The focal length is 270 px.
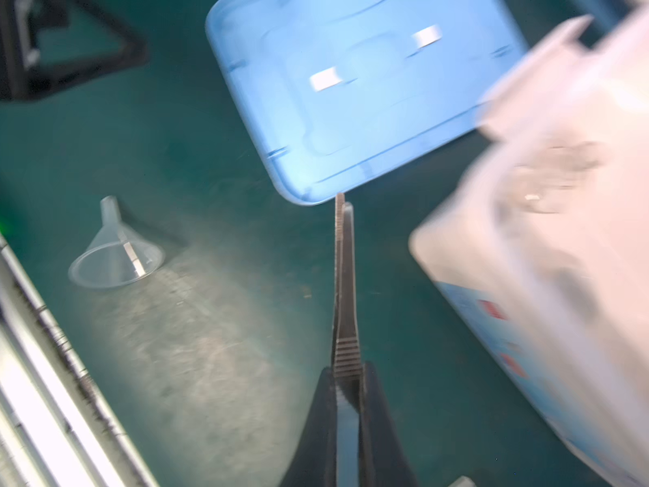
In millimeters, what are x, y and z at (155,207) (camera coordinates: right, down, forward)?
(-177, -36, 297)

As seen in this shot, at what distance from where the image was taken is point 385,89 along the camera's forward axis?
315 mm

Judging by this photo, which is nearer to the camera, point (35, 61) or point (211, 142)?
point (35, 61)

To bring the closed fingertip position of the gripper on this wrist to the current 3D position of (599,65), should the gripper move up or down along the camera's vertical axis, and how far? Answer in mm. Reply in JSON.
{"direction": "up", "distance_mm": 137}

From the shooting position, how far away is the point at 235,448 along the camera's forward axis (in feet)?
0.912

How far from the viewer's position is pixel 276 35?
0.317 metres

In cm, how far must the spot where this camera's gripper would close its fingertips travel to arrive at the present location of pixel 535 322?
10.3

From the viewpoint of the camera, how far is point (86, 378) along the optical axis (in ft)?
0.923

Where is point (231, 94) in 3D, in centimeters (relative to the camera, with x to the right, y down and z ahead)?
(-10.7, -16.2, 31.3)

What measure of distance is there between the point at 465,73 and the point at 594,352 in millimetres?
324

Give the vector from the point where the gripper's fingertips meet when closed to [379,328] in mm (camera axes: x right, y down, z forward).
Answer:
(55, 40, 195)

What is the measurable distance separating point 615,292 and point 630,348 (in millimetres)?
58

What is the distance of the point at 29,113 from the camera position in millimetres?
302

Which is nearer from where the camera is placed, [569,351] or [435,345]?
[569,351]

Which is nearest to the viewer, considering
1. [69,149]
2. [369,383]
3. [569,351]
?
[369,383]

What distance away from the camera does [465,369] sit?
0.291m

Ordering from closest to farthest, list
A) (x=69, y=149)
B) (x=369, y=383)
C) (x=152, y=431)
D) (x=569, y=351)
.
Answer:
(x=369, y=383) → (x=569, y=351) → (x=152, y=431) → (x=69, y=149)

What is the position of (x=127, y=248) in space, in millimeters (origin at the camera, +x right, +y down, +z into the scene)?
(-186, 3, 271)

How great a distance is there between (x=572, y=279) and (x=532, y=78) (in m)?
0.242

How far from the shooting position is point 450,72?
1.054ft

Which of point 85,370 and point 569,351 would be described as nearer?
point 569,351

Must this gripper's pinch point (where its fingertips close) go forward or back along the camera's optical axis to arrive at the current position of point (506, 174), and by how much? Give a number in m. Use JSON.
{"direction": "forward", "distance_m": 0.032}

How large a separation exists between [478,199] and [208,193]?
0.266 m

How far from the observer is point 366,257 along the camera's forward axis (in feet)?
0.982

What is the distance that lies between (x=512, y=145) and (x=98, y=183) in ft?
1.221

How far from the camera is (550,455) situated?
28.5 cm

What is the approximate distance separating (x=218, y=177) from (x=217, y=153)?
0.085ft
